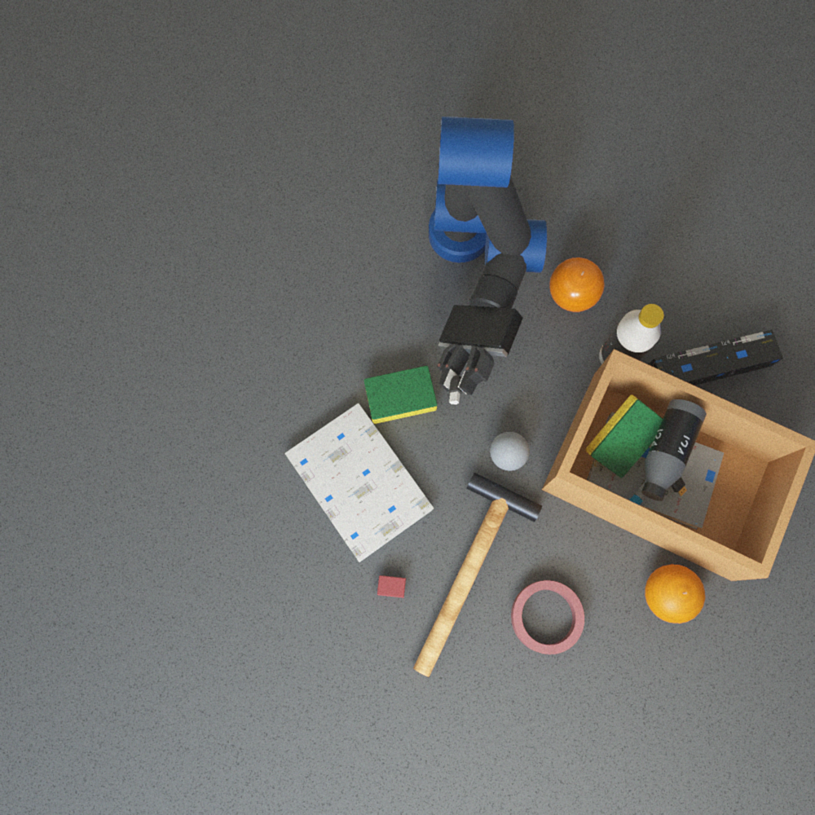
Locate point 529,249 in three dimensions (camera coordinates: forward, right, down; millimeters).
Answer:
(1147, 175, -227)

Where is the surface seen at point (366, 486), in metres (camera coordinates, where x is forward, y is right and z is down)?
(1.170, -0.060, 0.115)

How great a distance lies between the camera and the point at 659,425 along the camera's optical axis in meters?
1.13

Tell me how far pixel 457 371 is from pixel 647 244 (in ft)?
1.32

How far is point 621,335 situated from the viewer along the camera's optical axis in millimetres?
1113

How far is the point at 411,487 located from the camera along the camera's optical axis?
1.17 m

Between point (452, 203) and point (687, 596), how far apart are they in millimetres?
622

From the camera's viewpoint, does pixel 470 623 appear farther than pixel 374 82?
No

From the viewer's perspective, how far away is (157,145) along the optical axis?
1.33 meters

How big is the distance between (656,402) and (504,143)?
0.48m

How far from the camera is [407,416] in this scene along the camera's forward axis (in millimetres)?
1208

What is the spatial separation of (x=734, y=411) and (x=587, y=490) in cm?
23.4

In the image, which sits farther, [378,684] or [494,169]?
[378,684]

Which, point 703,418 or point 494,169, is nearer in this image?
point 494,169

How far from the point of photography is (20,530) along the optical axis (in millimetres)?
1172

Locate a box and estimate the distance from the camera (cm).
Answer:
(721, 359), 119.1 cm

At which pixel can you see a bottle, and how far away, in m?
(671, 447), 1.071 m

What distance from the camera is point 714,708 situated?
111.0 cm

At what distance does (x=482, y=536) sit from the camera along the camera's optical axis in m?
1.15
